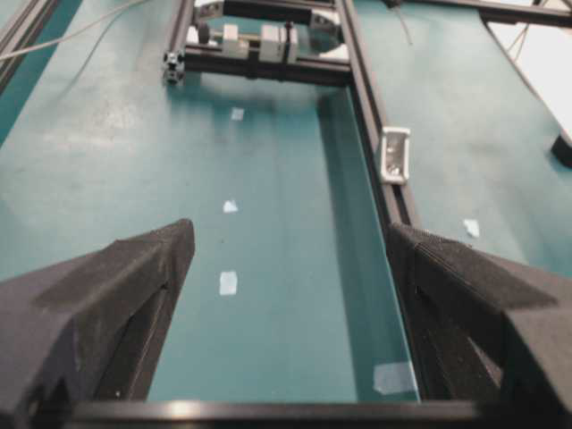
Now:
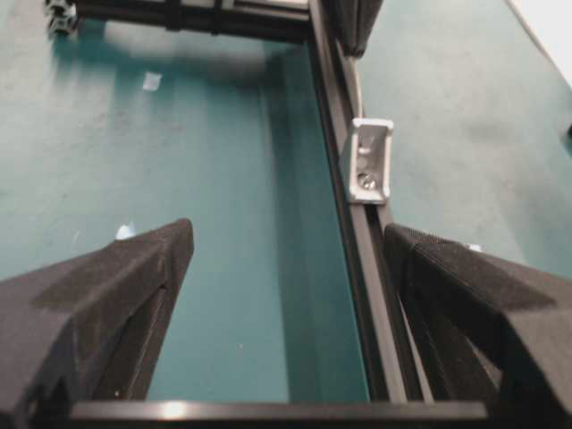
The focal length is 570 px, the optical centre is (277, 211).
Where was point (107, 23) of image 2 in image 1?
[203, 74]
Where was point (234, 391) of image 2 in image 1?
[307, 298]
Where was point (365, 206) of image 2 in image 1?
[392, 185]
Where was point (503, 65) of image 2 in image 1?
[501, 103]
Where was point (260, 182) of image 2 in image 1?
[318, 179]
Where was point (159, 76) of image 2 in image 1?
[242, 110]
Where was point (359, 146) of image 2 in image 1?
[387, 146]
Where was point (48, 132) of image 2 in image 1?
[170, 146]
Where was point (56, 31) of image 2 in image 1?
[168, 81]
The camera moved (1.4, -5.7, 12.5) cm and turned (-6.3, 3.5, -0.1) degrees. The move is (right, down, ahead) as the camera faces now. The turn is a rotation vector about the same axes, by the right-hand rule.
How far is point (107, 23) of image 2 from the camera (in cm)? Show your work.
Match in image 1: (203, 74)
Lens distortion: small
With the camera's turn undone = (203, 74) rotated by (6.3, -3.5, 0.1) degrees = (164, 4)
Disparity in x = 164 − 107 = 57 px
Pixels from centre = 164 − 277 = -113 px
Depth = (focal length × move right − pixels from centre × move ahead) / disparity = (570 × 1.4 − (-113) × 12.5) / 57 = (798 − (-1412.5)) / 57 = 2210.5 / 57 = 38.8 cm
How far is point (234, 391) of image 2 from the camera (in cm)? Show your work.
Match in image 1: (307, 298)
Lens distortion: small
With the camera's turn undone = (307, 298) rotated by (6.3, -3.5, 0.1) degrees = (272, 235)
Disparity in y = 235 − 391 = -156 px
Pixels from centre = 235 − 211 = 24 px
Depth = (focal length × move down − pixels from centre × move ahead) / disparity = (570 × (-5.7) − 24 × 12.5) / (-156) = (-3249 − 300) / (-156) = -3549 / (-156) = 22.8 cm
